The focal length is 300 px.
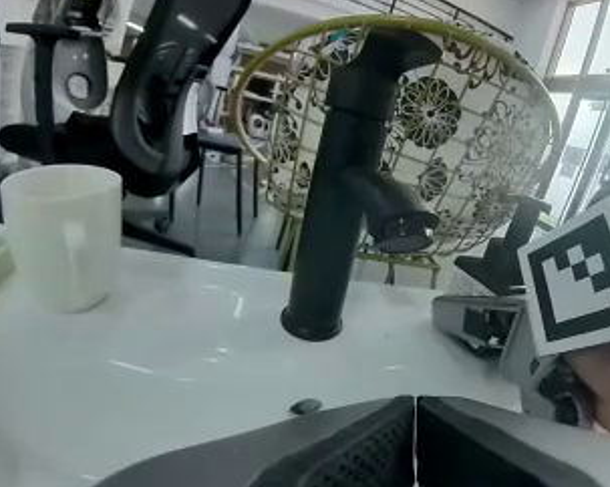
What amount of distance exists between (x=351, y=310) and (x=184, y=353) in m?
0.132

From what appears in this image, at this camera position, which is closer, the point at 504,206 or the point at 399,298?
the point at 399,298

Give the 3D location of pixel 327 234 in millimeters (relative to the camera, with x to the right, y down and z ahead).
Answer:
(13, -6, 191)

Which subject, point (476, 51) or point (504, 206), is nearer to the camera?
point (476, 51)

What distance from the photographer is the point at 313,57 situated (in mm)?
301

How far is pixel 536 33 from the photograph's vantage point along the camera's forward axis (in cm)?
352.2

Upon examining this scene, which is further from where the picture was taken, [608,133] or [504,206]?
[608,133]

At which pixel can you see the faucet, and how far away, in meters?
(335, 186), 0.177 meters

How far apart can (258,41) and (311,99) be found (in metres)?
5.876

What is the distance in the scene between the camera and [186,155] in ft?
3.207

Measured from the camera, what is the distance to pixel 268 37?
500.6cm

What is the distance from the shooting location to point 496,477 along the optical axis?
0.173ft

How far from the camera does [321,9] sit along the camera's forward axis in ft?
14.268

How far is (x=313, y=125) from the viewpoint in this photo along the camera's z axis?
0.346 meters

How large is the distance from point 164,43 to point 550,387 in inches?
39.14

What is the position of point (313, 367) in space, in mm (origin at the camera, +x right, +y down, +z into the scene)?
(2, 80, 194)

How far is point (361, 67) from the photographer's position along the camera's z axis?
15.0 centimetres

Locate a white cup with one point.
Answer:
(63, 240)

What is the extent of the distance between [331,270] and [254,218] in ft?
5.288
